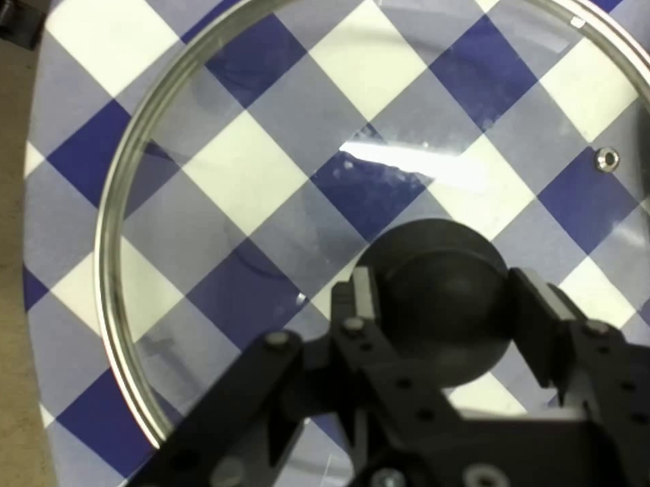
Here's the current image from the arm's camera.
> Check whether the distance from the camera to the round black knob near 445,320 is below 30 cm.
yes
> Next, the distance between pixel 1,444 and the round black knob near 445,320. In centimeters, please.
approximately 134.6 cm
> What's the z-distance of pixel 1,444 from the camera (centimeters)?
approximately 116.8 cm
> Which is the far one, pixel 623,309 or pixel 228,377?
pixel 623,309
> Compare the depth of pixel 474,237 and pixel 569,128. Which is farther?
pixel 569,128
